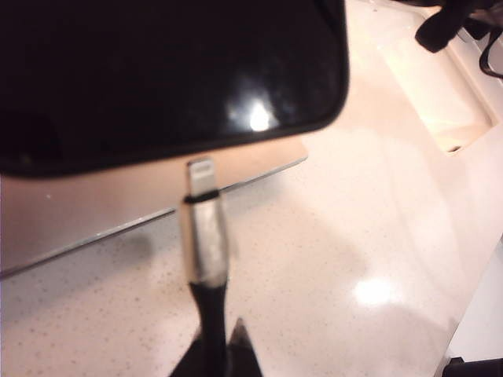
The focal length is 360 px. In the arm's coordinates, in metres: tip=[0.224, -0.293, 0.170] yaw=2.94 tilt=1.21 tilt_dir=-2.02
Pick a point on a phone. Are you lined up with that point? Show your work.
Phone: at (157, 71)
Going straight down, the gripper lands at: (119, 375)
Error right in the picture ~ -0.042 m (as if seen from straight overhead; perspective puts the point's pixel right of the landing spot)
Error up in the picture ~ 0.026 m
Picture right, in the arm's axes = (cos(yaw), sin(yaw)) = (cos(2.94), sin(2.94)) = (-0.980, 0.200)
Picture up, in the arm's axes = (-sin(yaw), cos(yaw)) = (-0.200, -0.980)
Move = error right * picture right + error up * picture up = -0.042 * (-0.980, 0.200) + 0.026 * (-0.200, -0.980) = (0.036, -0.034) m
Goal = tip + move = (0.224, -0.293) + (0.036, -0.034) = (0.260, -0.327) m
Distance to move = sqrt(0.036**2 + (-0.034)**2) = 0.050 m
Lined up (within 0.02 m)? 0.050 >= 0.02, so no
